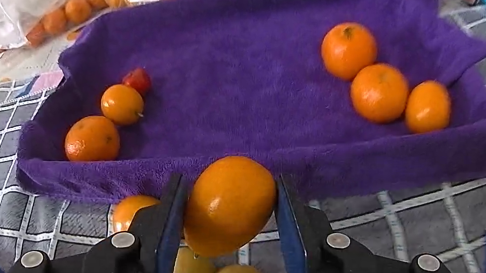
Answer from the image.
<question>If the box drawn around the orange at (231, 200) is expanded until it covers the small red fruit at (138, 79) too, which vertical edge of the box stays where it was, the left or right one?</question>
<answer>right</answer>
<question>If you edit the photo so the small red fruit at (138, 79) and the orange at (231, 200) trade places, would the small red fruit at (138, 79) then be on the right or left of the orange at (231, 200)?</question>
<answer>right</answer>
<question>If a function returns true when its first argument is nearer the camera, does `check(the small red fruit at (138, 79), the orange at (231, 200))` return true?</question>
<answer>no</answer>
